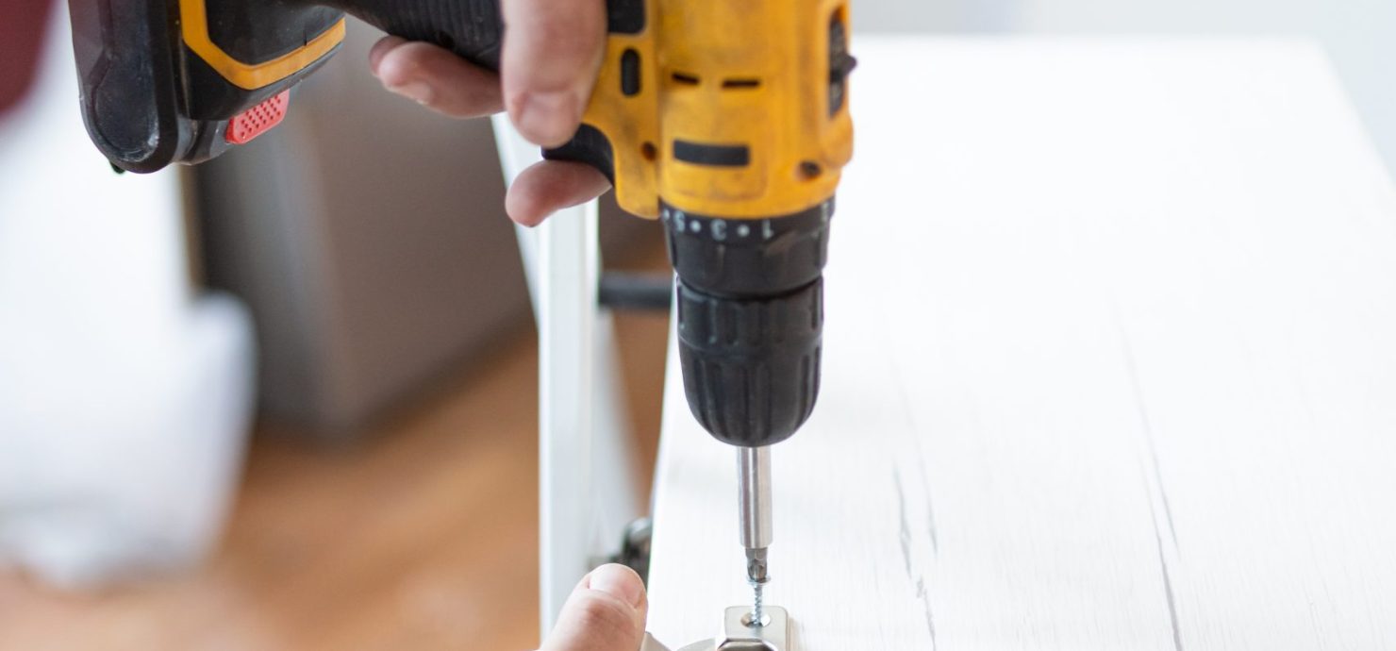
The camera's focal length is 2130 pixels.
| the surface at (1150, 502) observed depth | 73.2 centimetres |
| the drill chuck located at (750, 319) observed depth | 61.6 centimetres |
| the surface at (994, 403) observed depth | 79.1 centimetres |
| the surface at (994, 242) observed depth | 90.8 centimetres |
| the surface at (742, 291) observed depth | 61.4 centimetres |
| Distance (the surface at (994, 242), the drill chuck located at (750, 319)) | 31.4 centimetres |
